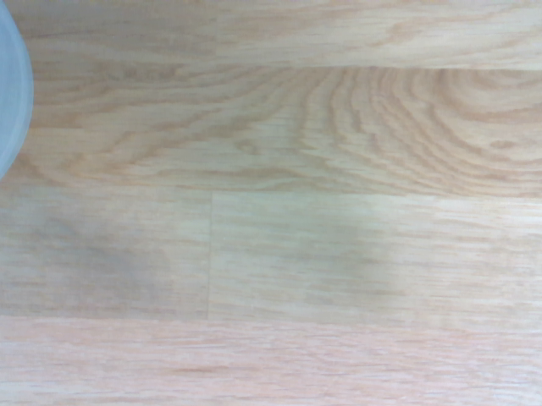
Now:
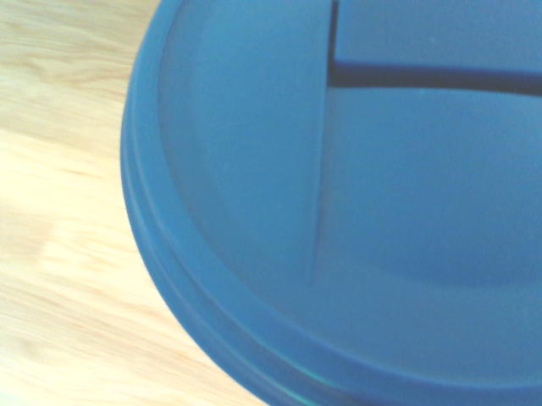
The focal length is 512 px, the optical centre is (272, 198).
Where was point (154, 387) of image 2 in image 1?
out of view
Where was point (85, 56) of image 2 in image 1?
[130, 103]
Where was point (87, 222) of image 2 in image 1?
out of view
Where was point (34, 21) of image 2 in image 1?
out of view
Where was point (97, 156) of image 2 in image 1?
[235, 317]
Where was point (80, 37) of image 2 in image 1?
[101, 63]
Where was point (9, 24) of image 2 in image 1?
out of view
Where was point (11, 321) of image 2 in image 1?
out of view
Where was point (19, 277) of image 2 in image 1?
out of view
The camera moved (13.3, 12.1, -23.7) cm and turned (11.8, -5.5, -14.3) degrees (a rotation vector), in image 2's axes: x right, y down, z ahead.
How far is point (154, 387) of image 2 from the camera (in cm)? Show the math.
Match in image 1: out of view, so can't triangulate
Depth ≈ 37.7 cm
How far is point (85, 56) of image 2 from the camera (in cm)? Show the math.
Match in image 1: (130, 103)
Lens distortion: small
Without the rotation = (130, 103) rotated by (-11.8, 5.5, 14.3) degrees = (198, 185)
Disparity in y = 185 - 56 = 129 px
Pixels from centre = 185 - 198 = -13 px
Depth = (focal length * move down - pixels from centre * move ahead) / disparity = (512 * 12.1 - (-13) * (-23.7)) / 129 = (6195.2 - 308.1) / 129 = 5887.1 / 129 = 45.6 cm
